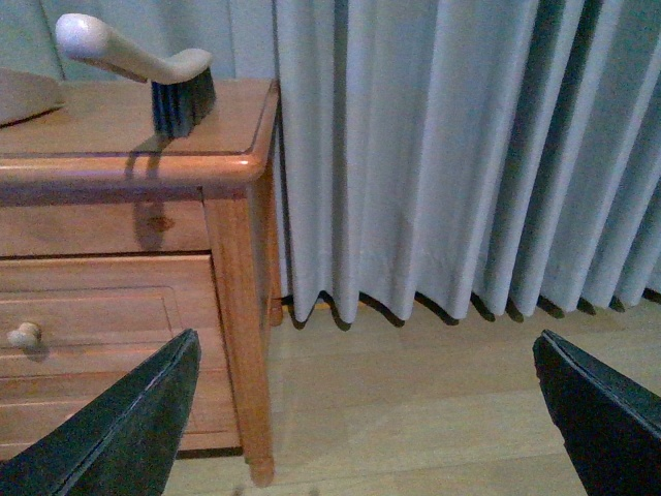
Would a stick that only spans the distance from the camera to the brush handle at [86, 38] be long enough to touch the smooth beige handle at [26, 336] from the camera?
No.
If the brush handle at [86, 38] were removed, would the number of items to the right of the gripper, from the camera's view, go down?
No.
